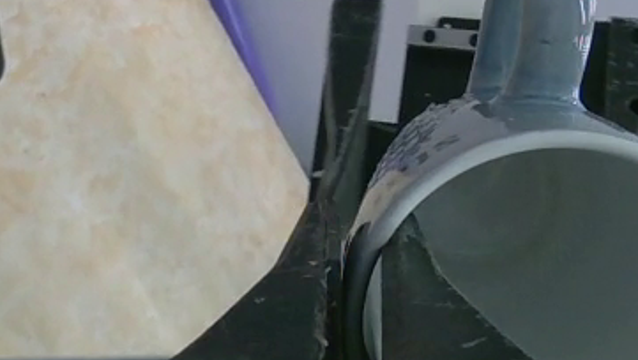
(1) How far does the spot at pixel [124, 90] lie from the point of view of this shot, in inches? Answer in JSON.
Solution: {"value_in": 24.5}
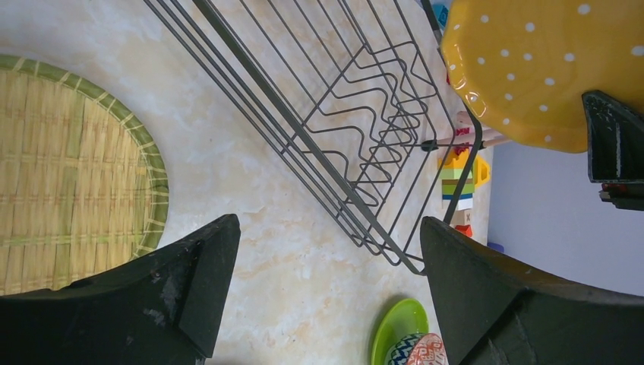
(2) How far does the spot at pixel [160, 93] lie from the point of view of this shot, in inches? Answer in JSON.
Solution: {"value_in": 11.0}
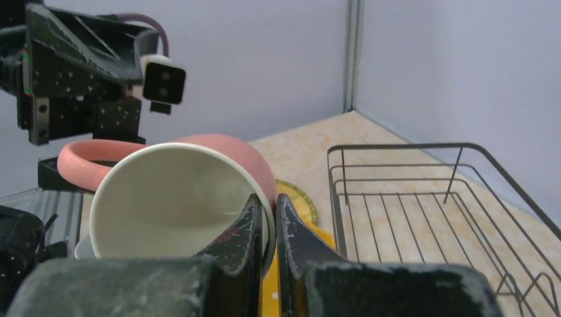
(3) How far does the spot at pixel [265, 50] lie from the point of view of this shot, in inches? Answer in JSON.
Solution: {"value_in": 28.5}
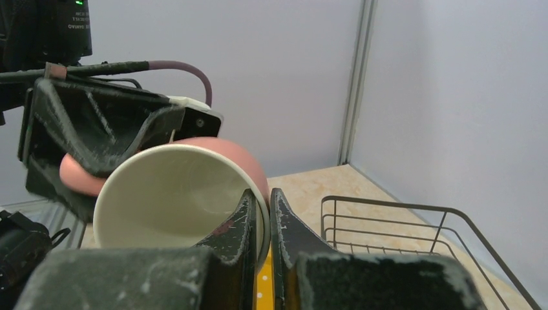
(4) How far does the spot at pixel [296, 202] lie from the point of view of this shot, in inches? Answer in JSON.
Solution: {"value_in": 27.1}
